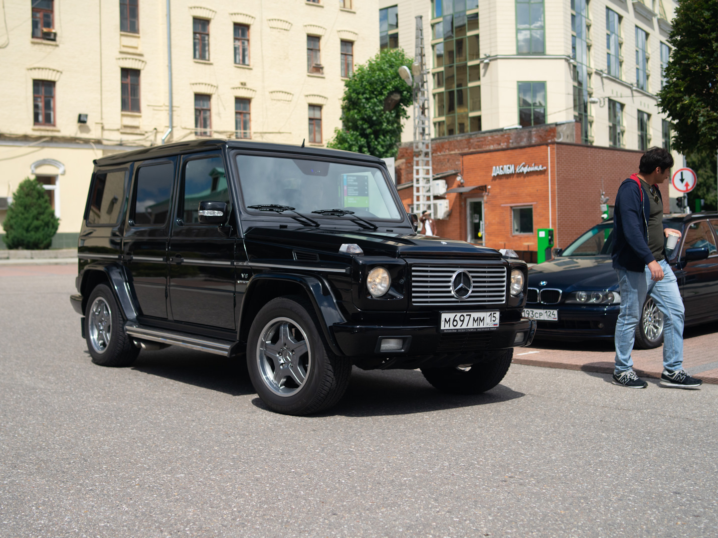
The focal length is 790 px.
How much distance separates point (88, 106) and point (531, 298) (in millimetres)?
33183

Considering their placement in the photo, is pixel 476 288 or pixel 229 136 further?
pixel 229 136

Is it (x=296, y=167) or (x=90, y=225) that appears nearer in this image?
(x=296, y=167)

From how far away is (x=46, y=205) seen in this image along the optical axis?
3563 cm

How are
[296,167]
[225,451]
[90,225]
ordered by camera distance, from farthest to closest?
[90,225], [296,167], [225,451]

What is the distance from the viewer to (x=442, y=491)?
3.92 metres

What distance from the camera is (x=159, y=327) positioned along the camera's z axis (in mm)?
7137

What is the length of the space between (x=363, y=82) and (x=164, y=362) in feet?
121

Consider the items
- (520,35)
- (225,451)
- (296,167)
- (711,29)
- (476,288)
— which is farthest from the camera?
(520,35)

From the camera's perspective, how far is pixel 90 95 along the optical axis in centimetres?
3777

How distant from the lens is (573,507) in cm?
369

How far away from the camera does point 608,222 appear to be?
34.8 ft

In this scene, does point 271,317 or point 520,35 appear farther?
point 520,35

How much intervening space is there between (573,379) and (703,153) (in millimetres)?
8895

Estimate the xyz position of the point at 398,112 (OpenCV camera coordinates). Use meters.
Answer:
(2.13, -8.56, 43.38)

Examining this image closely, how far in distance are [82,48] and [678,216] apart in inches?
1330

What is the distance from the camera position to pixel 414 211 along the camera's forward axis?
95.6 ft

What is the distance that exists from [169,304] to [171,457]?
2576mm

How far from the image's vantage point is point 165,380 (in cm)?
720

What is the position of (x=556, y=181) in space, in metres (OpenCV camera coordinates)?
(7.78, -3.45, 31.47)

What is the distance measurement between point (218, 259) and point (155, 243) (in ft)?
3.82

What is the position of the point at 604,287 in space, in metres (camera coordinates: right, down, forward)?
(2.69, 0.20, 8.76)

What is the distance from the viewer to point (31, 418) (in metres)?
5.63
